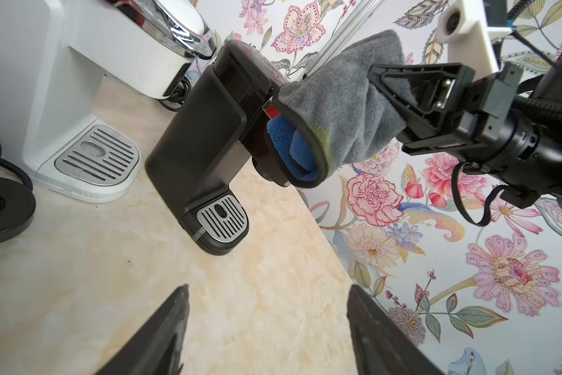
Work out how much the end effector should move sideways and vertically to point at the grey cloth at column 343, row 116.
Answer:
6.5 centimeters right, 3.8 centimeters up
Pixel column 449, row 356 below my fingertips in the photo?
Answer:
yes
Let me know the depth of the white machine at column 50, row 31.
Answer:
17.5 centimeters
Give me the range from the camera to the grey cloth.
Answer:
20.1 centimeters
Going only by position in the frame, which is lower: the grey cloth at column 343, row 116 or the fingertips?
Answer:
the fingertips
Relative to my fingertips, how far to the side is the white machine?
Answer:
17.2 centimeters left
